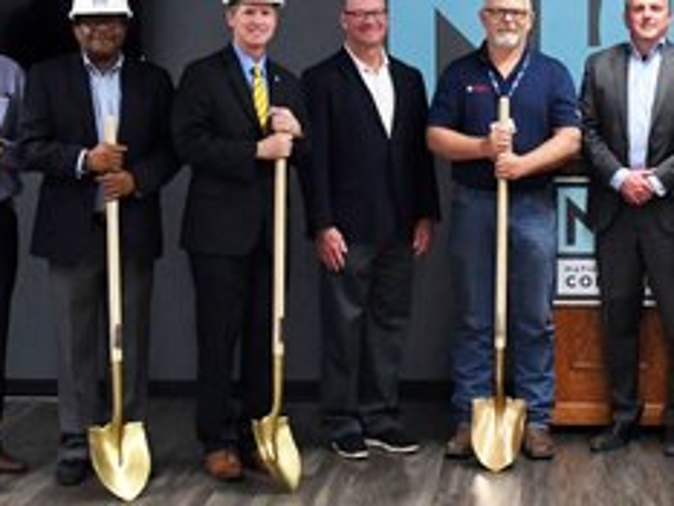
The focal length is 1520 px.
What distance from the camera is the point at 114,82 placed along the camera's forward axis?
16.0 feet

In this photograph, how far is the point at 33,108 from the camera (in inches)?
189

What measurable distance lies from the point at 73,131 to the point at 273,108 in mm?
601

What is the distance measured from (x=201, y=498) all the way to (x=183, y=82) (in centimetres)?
129

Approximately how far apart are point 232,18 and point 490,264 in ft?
3.84

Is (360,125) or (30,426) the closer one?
(360,125)

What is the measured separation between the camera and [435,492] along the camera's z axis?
4.57 m

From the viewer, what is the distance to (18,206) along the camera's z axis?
6.73 metres

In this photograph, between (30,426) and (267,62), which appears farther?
(30,426)

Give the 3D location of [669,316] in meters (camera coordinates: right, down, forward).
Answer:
(1.08, 0.21, 4.86)

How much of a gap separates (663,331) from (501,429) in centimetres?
64

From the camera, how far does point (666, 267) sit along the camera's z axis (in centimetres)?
481

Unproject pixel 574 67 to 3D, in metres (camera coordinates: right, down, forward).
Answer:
(0.99, -0.77, 6.28)

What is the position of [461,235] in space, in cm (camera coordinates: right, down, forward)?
(42, -6, 514)

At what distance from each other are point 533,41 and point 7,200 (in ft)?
7.65

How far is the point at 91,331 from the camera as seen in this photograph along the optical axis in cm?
492

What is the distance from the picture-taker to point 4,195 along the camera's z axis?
4946 millimetres

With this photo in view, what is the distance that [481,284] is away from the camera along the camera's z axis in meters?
5.15

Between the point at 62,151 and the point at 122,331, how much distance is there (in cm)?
59

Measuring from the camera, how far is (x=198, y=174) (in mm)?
4831
